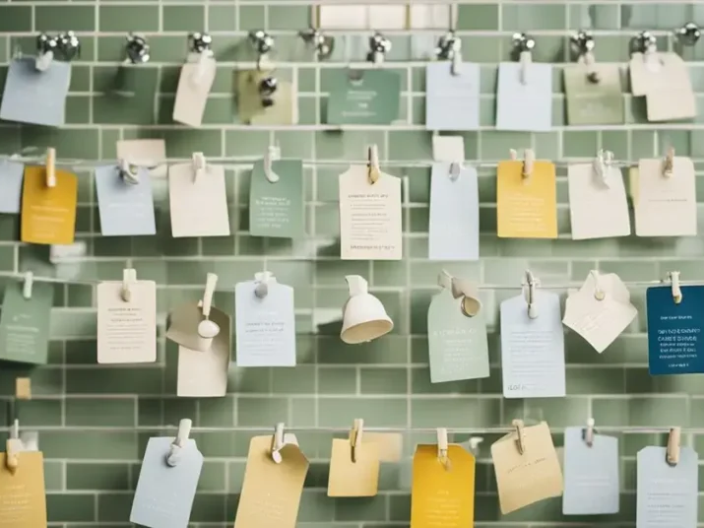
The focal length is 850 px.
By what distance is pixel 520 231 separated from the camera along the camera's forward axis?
164 centimetres

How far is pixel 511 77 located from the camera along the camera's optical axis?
1.68 meters

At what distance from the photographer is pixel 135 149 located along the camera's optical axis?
173 centimetres

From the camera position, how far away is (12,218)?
1758 millimetres

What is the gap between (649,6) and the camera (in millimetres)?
1694

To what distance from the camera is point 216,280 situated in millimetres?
1656

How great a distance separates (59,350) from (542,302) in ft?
3.17

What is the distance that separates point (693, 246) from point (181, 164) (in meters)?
1.04

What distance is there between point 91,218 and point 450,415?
824 millimetres

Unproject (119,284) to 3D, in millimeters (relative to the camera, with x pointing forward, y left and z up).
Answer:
(1679, 449, -39)

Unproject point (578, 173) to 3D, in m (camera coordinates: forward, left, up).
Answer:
(1.66, -0.45, 0.18)

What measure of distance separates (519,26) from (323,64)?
0.40 metres

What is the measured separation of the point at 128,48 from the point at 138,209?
317 mm

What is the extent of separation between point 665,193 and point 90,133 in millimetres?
1156

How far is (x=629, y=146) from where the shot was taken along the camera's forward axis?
5.54ft

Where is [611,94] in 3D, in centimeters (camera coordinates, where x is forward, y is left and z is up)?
(168, -52, 34)

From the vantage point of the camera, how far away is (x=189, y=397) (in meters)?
1.72

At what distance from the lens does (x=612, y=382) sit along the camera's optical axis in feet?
5.52
